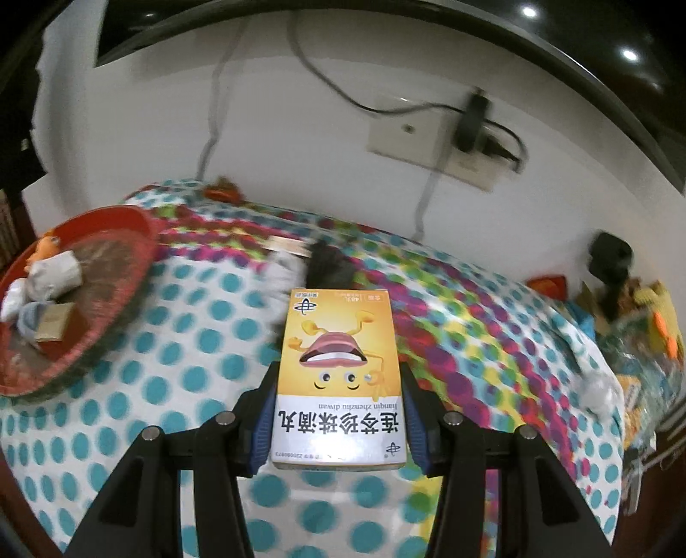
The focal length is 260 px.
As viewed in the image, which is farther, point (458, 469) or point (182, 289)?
point (182, 289)

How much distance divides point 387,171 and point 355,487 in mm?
348

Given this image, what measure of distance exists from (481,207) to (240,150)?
1.206ft

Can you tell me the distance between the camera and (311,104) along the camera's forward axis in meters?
0.281

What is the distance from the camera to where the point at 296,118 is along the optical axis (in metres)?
0.299

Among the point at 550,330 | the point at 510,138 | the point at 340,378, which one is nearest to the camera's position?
the point at 340,378

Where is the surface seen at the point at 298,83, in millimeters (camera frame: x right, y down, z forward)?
(-52, -283, 261)

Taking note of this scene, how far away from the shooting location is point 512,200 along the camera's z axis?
0.938 ft

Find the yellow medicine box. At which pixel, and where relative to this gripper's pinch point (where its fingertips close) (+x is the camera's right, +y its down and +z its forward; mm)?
[339,378], offset (-1, -4, -27)

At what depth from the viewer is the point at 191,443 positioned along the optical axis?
0.066 metres

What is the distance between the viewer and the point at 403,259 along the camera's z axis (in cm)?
33.6

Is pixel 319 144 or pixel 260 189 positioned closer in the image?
pixel 319 144

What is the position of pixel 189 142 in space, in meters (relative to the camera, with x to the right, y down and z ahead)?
(-0.261, -0.271, 0.351)

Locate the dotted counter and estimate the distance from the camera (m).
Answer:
(180, 378), 0.176 m

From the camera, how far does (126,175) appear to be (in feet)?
1.393

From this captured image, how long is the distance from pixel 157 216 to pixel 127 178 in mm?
310

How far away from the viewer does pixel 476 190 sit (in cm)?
29.7

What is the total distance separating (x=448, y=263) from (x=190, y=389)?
345mm

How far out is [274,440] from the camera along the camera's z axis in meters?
0.085
